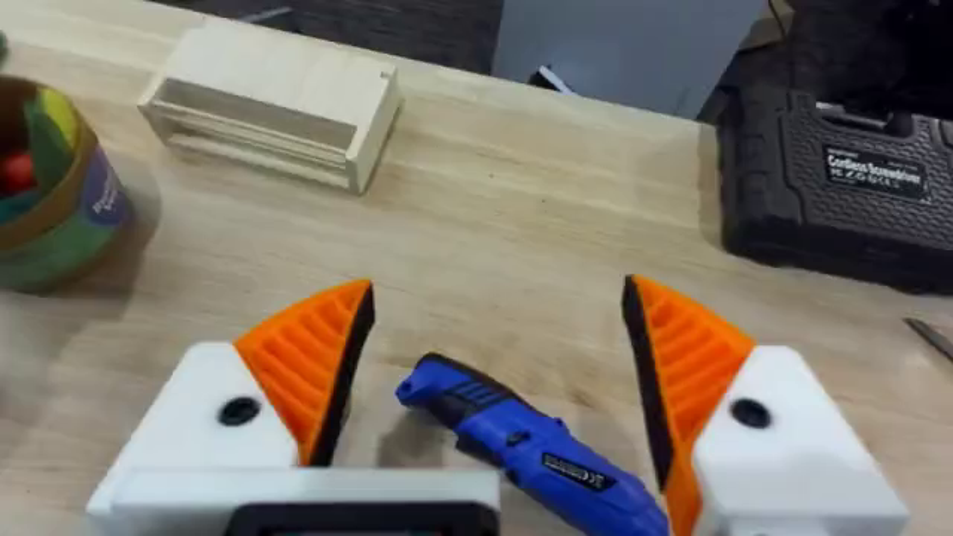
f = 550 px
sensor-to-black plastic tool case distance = 0.460 m
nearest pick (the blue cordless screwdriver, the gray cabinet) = the blue cordless screwdriver
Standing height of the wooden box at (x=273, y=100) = 0.052 m
